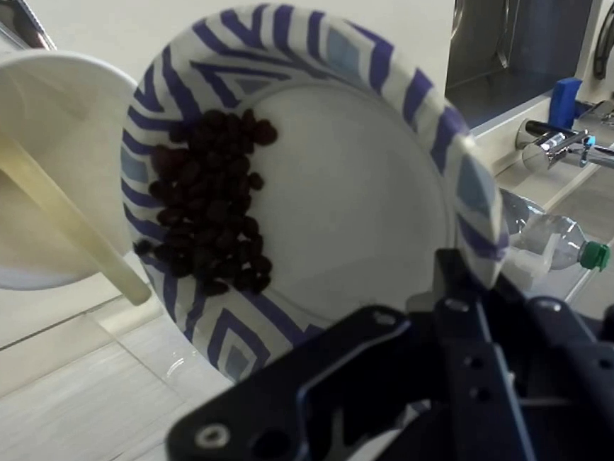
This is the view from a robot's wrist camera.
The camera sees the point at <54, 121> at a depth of 10.6 in.
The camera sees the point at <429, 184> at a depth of 6.7 in.
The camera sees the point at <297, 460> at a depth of 3.5 in.
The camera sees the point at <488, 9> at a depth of 37.0 in.
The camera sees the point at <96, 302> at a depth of 14.4 in.
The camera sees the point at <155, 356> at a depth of 14.5 in.
